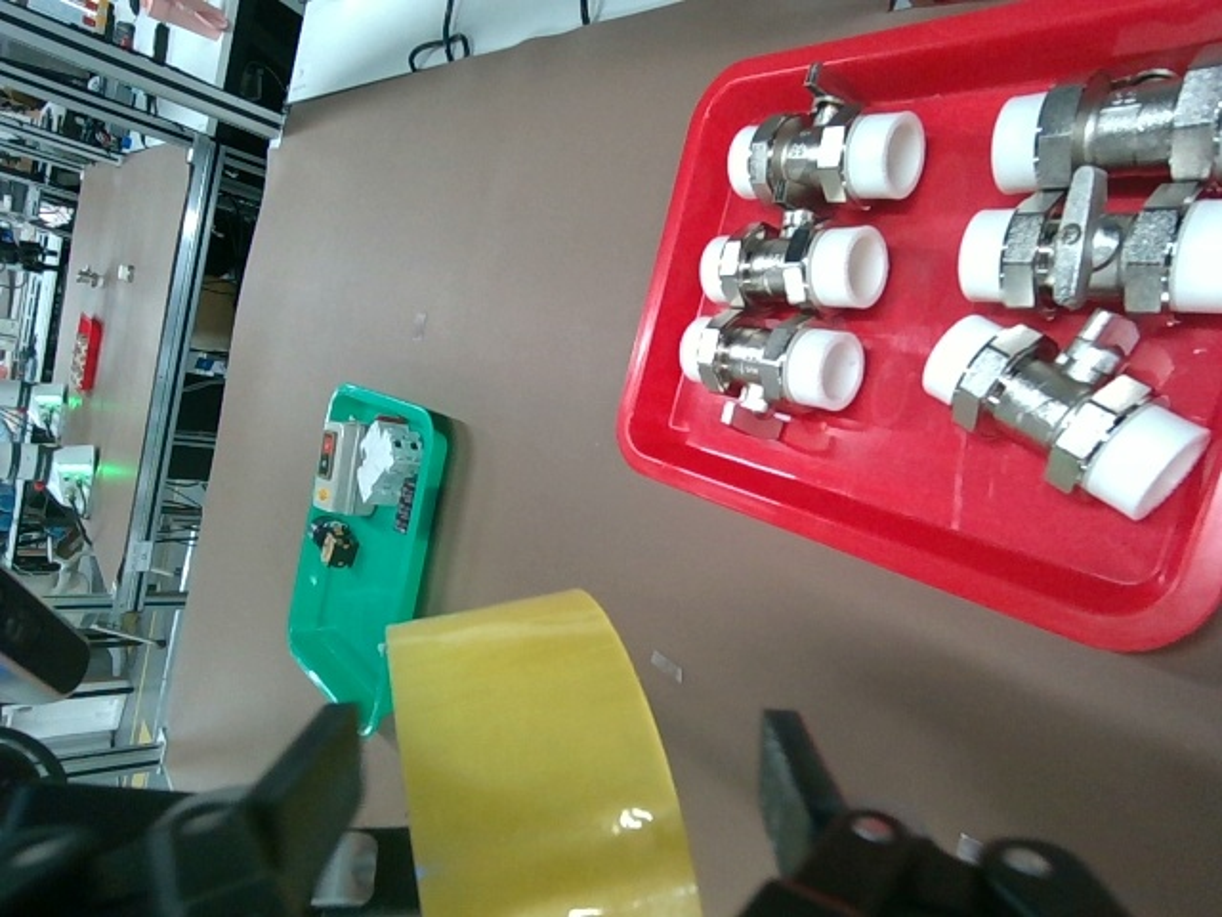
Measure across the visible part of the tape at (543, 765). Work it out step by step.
True span ≈ 5.3 cm
Opposite edges: (405, 783), (663, 750)
Span in the image = sqrt((663 - 405)^2 + (783 - 750)^2) = 260 px
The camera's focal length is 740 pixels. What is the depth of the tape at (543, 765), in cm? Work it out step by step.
Distance from the camera = focal length * true span / span in the image = 740 * 5.3 / 260 = 15.1 cm
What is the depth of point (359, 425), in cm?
79.0
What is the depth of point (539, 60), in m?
0.674
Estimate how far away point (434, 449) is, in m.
0.695
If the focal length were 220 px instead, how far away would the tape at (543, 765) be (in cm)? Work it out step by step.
Distance from the camera = focal length * true span / span in the image = 220 * 5.3 / 260 = 4.5 cm
